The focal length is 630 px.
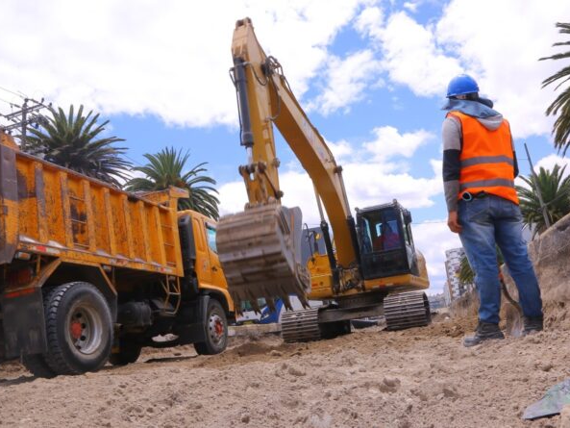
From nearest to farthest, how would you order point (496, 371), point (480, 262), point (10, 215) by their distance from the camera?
point (496, 371), point (480, 262), point (10, 215)

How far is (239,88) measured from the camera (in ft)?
21.1

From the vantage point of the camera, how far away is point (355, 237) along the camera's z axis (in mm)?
10628

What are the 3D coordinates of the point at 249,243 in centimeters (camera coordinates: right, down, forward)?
(-30, 25, 531)

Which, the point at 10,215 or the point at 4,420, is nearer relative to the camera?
the point at 4,420

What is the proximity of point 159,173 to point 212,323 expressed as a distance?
26.8 meters

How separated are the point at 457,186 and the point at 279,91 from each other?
3202 mm

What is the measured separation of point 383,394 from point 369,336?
6.02m

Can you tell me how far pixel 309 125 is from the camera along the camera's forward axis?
8874mm

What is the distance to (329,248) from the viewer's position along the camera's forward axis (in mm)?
10842

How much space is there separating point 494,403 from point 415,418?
0.37 m

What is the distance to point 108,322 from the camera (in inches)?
288

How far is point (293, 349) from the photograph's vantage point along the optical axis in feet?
25.1

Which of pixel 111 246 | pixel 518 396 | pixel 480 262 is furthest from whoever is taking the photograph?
pixel 111 246

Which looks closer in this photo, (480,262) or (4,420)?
(4,420)

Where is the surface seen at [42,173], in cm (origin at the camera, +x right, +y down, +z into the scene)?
(-274, -46, 706)

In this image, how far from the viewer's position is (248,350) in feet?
24.4

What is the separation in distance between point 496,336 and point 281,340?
10.4 metres

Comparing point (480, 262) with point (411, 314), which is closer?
point (480, 262)

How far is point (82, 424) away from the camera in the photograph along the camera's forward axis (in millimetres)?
3221

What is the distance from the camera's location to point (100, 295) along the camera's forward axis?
23.9 feet

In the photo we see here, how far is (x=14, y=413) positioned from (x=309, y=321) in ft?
24.6

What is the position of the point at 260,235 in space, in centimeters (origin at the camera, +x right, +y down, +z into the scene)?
(-21, 18, 527)
